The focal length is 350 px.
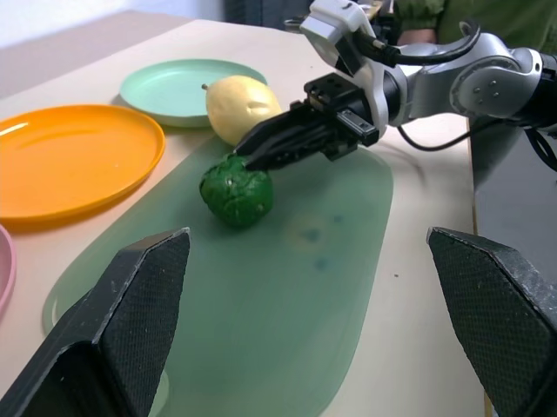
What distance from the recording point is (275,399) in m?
0.19

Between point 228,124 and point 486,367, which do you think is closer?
point 486,367

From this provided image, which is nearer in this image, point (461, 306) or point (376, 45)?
point (461, 306)

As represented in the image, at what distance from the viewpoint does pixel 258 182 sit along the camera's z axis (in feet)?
0.89

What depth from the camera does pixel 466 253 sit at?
0.270 feet

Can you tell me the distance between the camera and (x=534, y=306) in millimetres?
60

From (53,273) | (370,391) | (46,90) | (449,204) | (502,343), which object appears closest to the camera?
(502,343)

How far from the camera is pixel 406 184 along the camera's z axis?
0.35 metres

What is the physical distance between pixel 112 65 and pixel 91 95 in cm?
12.1

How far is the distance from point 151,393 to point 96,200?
0.831 feet

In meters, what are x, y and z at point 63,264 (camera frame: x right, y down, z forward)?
(-0.161, 0.040, 0.254)

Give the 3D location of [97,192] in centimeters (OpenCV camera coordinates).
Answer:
(-16.7, -1.7, 31.3)

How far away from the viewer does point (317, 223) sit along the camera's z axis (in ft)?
0.97

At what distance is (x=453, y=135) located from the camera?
1.397ft

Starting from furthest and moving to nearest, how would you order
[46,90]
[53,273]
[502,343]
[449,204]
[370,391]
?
[46,90] > [449,204] > [53,273] > [370,391] > [502,343]

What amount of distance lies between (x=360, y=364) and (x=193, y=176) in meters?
0.23

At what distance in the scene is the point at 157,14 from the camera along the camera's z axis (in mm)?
841

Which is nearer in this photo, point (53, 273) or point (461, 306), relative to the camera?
point (461, 306)

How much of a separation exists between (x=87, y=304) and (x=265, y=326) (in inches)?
6.78

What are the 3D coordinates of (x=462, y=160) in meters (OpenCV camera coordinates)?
(0.208, -0.057, 0.384)

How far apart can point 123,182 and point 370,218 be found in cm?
23.3

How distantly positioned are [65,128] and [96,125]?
33 mm

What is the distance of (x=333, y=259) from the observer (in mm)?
268
